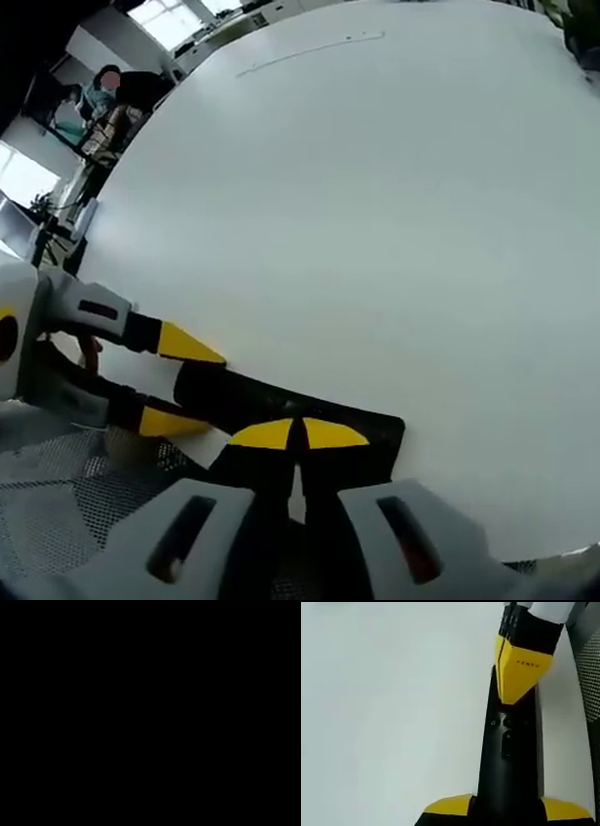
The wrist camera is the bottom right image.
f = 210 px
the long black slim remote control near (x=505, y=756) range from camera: 13.1 centimeters
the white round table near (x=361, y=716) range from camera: 19.5 centimeters
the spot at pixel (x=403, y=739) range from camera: 17.1 centimeters
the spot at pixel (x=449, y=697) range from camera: 18.6 centimeters
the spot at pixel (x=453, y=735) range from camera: 16.4 centimeters
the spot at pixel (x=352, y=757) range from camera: 17.0 centimeters
